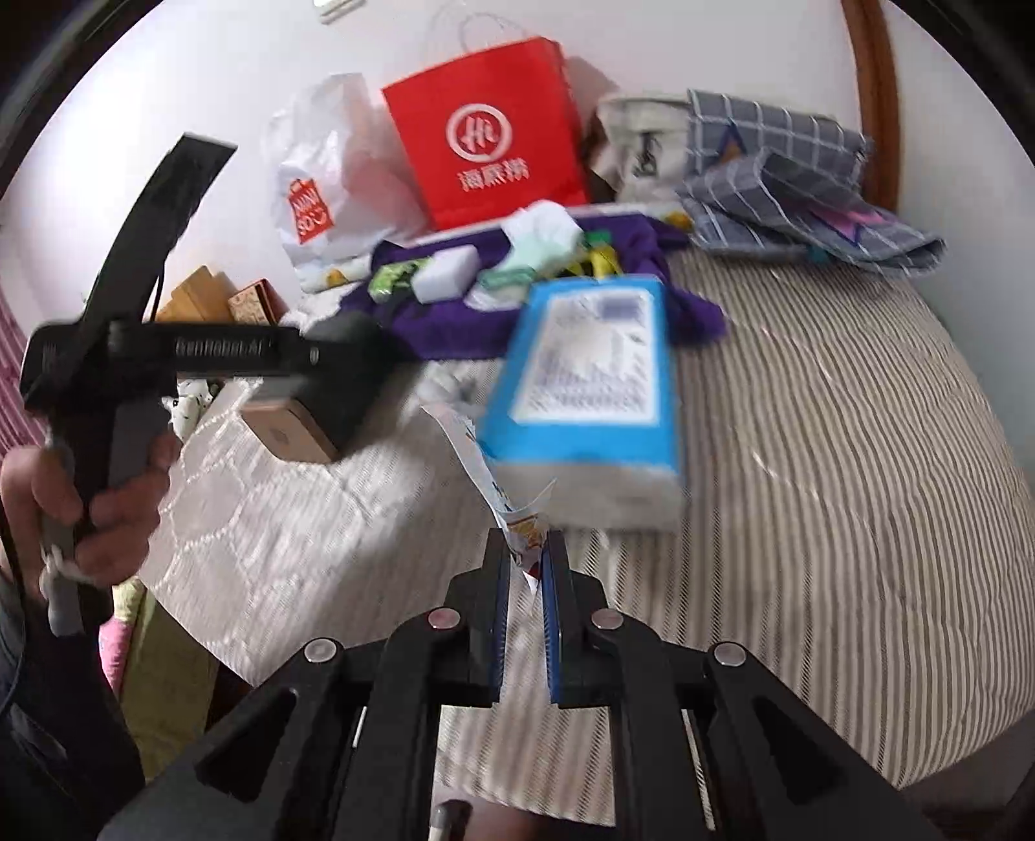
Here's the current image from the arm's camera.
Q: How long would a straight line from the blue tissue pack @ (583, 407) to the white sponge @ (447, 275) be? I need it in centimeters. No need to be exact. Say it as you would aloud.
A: twenty-seven centimetres
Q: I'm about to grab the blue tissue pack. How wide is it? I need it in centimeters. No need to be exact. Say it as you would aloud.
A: nine centimetres
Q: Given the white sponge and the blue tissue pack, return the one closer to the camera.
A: the blue tissue pack
